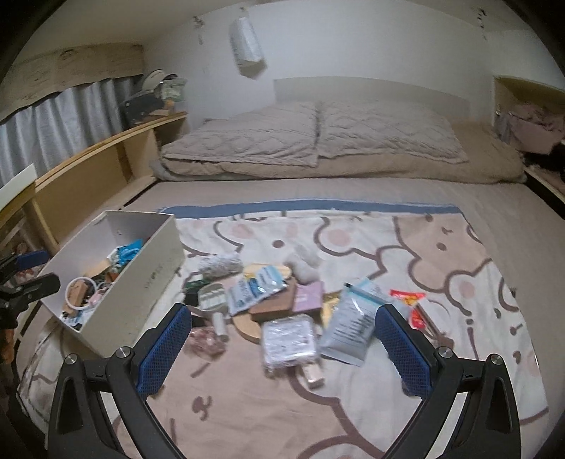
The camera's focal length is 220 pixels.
(1) Guess how far the spot at pixel (406, 258) is from the lens. Round it.
Solution: 37 cm
(2) Looking at this photo, what's the depth of the spot at pixel (272, 242)? Round it.
Solution: 46 cm
(3) Is it the case that the spot at pixel (298, 132) is closer to the camera than the spot at pixel (214, 324)? Answer yes or no.
Solution: no
(4) Which of the spot at pixel (274, 332) or the spot at pixel (167, 119) is the shorter distance from the camera?
Solution: the spot at pixel (274, 332)
(5) Determine whether the spot at pixel (195, 388) is located at a distance greater than 40 cm from the camera. Answer yes or no.
Solution: no
